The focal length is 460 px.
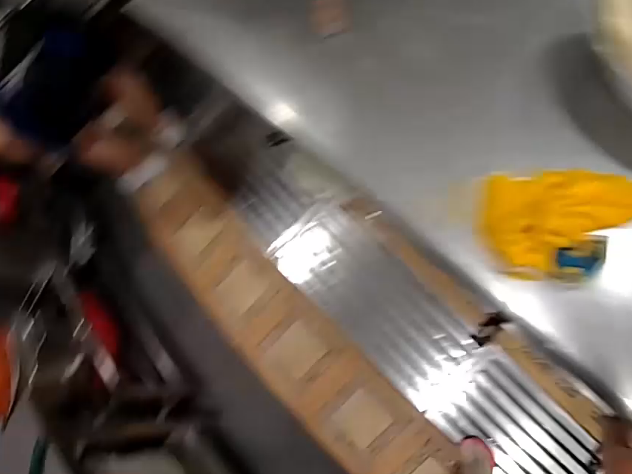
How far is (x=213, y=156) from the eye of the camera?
5.768 ft

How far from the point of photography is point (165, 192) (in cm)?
170.5

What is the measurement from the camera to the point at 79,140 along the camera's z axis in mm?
1619

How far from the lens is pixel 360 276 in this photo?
143.0 centimetres

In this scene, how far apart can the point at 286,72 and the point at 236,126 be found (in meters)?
1.055

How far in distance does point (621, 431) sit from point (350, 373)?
3.208 feet

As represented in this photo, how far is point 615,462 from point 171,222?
1.575m

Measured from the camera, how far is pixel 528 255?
20.06 inches

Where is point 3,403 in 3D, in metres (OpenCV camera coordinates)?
(-0.838, 0.397, 0.920)

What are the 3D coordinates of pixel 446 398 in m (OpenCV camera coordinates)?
(0.381, 0.490, 1.273)

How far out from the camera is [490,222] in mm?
547

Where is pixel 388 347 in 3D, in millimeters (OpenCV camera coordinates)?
(217, 339, 1361)

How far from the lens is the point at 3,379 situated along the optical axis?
941 mm

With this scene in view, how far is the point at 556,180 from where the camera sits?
1.697ft

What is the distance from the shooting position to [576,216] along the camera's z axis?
495mm
